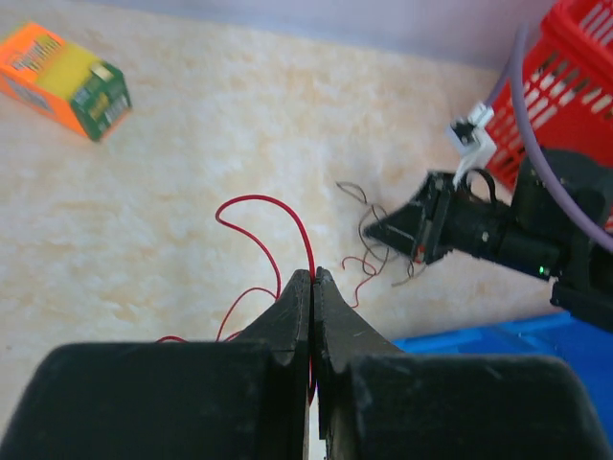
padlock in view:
no
range the surface at (44, 134) to the orange box located at (62, 78):
3.3 in
